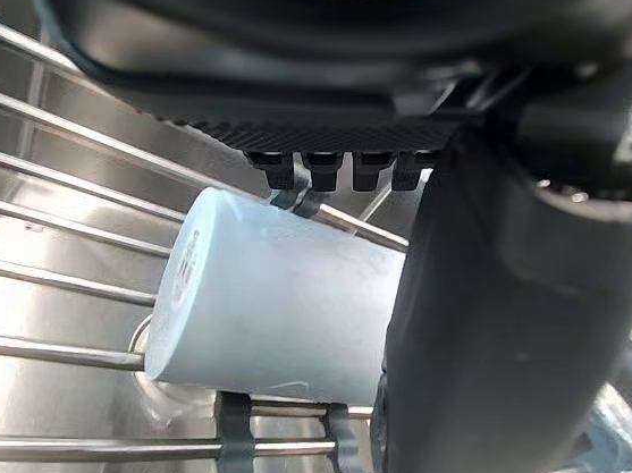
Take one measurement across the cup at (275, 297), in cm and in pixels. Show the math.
Actual size ≈ 6.2 cm
Endpoints: (256, 392), (292, 216)
Size in the image = √((292 − 256)² + (392 − 216)²) = 180 px
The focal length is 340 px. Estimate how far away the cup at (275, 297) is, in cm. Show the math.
Depth = focal length × actual size ÷ size in the image = 340 × 6.2 ÷ 180 = 11.7 cm
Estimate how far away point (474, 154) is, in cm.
5.3
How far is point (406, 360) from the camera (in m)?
0.070
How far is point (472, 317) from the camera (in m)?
0.053
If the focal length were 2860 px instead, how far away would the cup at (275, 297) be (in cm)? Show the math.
Depth = focal length × actual size ÷ size in the image = 2860 × 6.2 ÷ 180 = 98.5 cm
